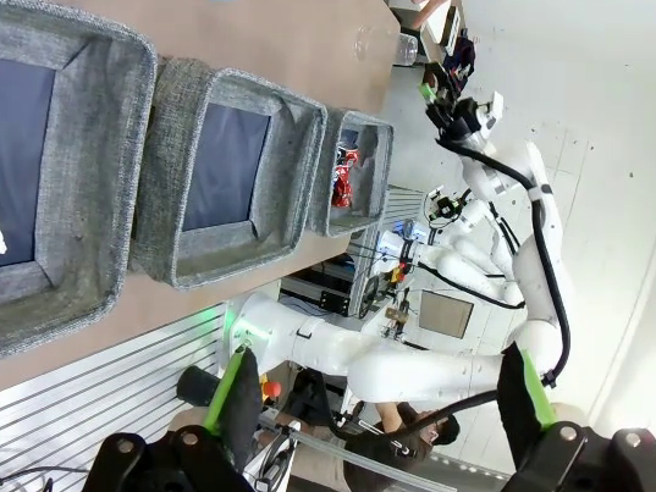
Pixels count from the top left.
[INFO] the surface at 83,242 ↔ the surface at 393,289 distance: 2299 mm
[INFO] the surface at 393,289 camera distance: 2552 mm
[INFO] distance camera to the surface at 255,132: 596 mm
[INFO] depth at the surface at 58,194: 329 mm
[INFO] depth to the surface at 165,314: 530 mm
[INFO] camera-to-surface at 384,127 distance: 923 mm
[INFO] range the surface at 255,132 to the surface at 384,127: 406 mm
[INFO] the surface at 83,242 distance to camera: 346 mm
